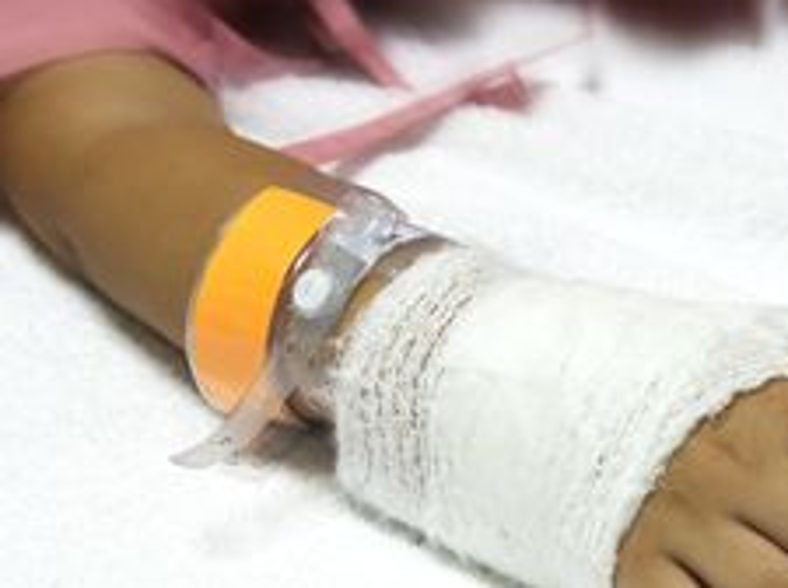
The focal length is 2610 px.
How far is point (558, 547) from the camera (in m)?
0.450
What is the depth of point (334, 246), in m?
0.480
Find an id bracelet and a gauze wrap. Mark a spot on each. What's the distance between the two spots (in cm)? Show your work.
Id bracelet: at (278, 306), depth ≈ 48.1 cm
Gauze wrap: at (544, 407), depth ≈ 44.9 cm
Gap in the image plane ≈ 5.4 cm
Depth gap = 48.1 - 44.9 = 3.2 cm
Straight-line distance = sqrt(gap in the image plane^2 + depth gap^2) = sqrt(5.4^2 + 3.2^2) = 6.3 cm
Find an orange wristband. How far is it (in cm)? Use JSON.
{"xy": [246, 292], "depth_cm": 48.3}
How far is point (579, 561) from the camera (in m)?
0.448
